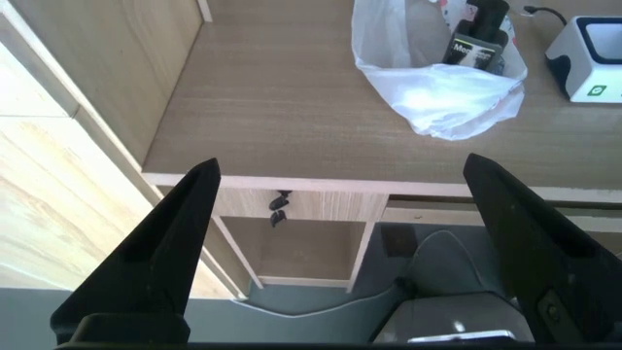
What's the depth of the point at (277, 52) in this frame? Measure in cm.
51.3 cm

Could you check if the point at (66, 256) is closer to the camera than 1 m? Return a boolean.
true

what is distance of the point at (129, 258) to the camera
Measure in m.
0.083 m

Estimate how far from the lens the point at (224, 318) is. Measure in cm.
95.8 cm

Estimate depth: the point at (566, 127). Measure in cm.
43.6 cm

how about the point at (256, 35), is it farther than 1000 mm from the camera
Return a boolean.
false

